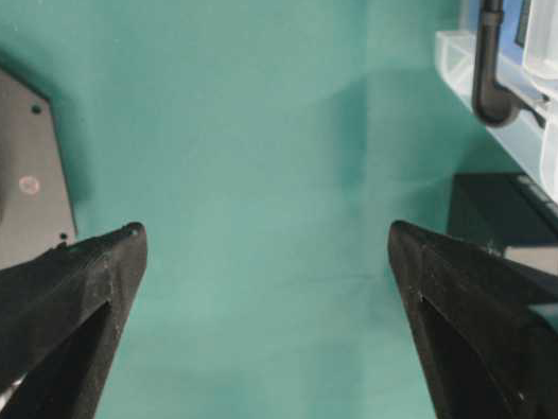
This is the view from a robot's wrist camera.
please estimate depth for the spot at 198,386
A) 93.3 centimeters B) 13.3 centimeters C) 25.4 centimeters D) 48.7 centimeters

D

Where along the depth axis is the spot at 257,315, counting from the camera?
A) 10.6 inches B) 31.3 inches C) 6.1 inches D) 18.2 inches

D

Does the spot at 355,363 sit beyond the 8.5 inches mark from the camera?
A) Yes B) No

A

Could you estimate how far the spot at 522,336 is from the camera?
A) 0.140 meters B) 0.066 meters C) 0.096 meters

C

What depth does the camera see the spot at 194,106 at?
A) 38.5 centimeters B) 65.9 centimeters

A

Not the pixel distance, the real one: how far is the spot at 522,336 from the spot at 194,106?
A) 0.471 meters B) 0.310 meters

B

